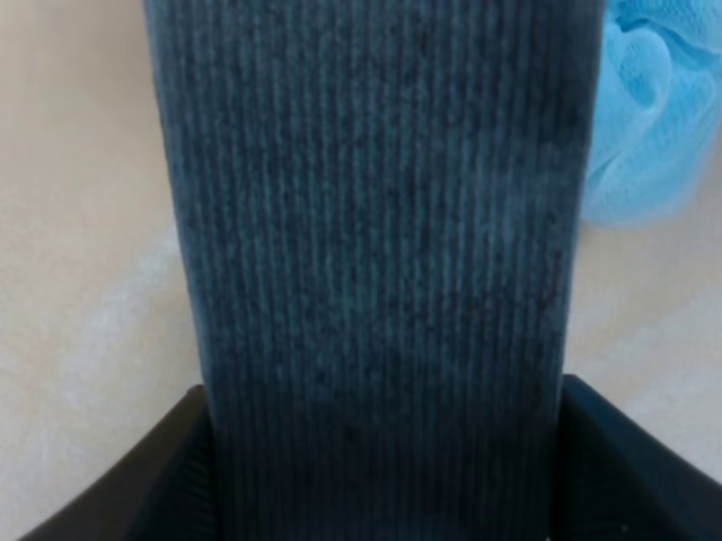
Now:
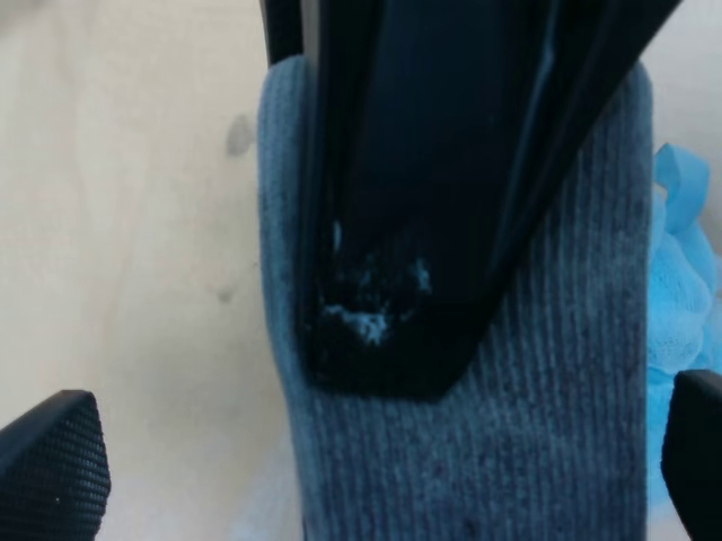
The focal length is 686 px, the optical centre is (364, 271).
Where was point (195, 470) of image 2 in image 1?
[134, 140]
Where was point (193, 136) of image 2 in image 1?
out of view
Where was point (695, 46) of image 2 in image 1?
out of view
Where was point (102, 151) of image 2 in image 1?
out of view
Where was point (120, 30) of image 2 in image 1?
out of view
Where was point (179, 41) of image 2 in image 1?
out of view
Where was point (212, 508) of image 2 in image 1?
[152, 183]
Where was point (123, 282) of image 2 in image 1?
out of view
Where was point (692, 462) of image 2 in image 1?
on the gripper
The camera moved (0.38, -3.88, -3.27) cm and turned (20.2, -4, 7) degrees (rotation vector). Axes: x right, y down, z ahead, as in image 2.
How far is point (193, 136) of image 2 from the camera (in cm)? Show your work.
In image 1: out of view, so can't triangulate
Estimated depth ≈ 40.6 cm
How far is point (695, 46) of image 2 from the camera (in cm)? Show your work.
In image 1: out of view, so can't triangulate
Estimated depth ≈ 33.2 cm
